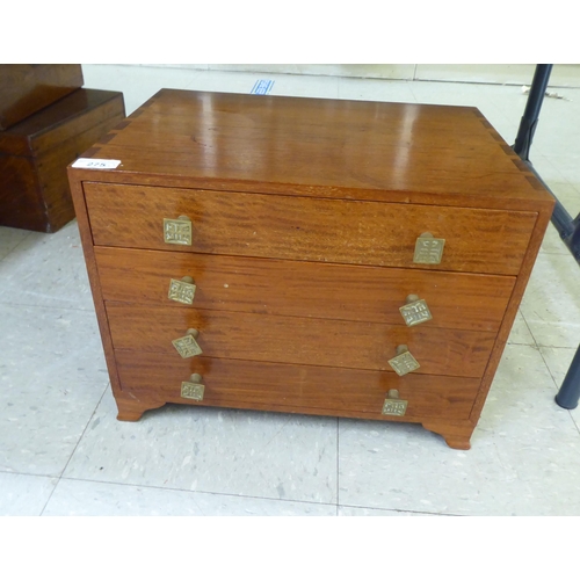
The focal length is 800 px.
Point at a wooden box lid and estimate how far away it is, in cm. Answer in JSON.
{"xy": [318, 149], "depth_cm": 81.3}
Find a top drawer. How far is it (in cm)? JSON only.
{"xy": [307, 227], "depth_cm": 76.0}
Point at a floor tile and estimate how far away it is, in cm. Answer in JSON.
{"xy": [166, 502], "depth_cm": 83.0}
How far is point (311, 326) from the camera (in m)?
0.827
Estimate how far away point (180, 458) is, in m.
0.878
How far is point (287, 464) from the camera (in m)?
0.878
